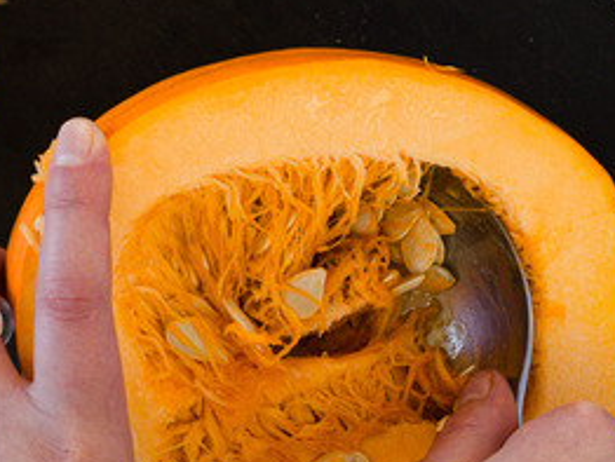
What's the straight distance from the pumpkin half @ column 327, row 308 over to the metal spoon @ column 484, row 289 in cm?
3.8 cm.
